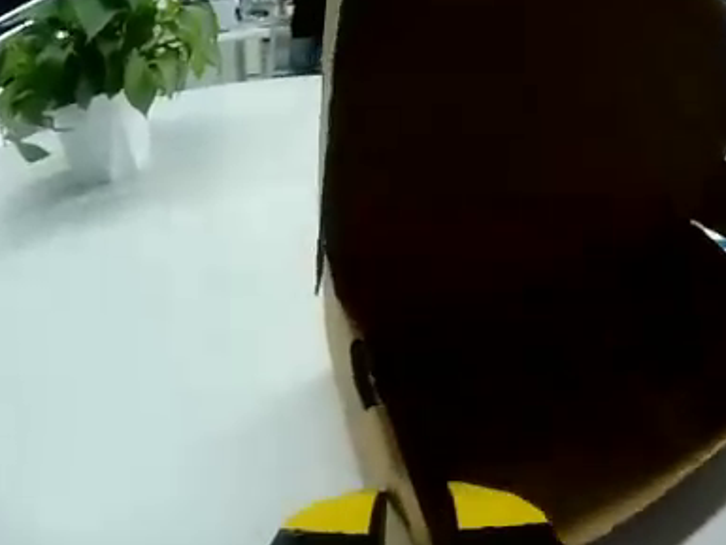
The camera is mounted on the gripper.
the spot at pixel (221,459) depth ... 19.3cm
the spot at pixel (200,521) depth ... 16.3cm
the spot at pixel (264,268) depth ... 32.3cm
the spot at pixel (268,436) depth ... 20.6cm
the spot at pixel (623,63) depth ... 16.9cm
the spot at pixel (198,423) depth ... 21.0cm
